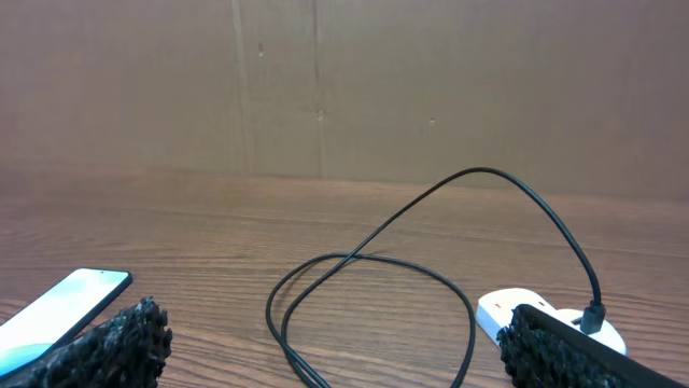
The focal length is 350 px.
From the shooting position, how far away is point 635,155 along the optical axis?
53.4cm

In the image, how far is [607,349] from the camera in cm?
6.8

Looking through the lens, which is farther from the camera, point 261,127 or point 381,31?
point 261,127

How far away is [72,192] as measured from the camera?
0.63m

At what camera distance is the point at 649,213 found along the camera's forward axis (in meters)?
0.51

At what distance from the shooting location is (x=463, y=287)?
1.244 feet

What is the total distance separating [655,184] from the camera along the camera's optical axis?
54.5 cm

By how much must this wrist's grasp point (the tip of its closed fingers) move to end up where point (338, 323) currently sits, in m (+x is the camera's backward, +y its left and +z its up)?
(-0.243, 0.002, -0.092)

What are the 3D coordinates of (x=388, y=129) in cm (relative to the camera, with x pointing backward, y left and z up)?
(-59.9, -8.0, 10.8)

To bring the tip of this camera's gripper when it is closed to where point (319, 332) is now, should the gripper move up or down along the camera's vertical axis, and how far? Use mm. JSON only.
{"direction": "down", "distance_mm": 96}

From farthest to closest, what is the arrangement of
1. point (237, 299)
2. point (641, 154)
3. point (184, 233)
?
point (641, 154) → point (184, 233) → point (237, 299)

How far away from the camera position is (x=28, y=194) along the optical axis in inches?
24.43

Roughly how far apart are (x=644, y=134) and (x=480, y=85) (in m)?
0.25

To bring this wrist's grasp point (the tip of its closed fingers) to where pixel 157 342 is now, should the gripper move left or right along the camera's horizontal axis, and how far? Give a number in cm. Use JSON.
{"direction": "left", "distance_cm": 4.7}

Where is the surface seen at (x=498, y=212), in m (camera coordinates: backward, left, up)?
(-0.521, -0.236, -0.030)

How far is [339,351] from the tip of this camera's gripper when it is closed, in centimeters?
23.8

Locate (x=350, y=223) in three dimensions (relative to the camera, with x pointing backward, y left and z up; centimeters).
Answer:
(-50.7, -1.4, -4.4)

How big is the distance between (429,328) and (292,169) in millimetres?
418

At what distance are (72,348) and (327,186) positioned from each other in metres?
0.56

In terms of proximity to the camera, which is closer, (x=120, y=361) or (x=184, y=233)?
(x=120, y=361)

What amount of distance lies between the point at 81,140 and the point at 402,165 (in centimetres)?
68.1

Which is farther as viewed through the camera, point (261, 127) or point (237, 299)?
point (261, 127)

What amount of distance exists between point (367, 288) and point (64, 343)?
0.967 ft

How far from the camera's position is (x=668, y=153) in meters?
0.52

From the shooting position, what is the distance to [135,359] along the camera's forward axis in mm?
80

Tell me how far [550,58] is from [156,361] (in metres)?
0.60

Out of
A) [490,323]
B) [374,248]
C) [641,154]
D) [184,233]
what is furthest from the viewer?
[641,154]
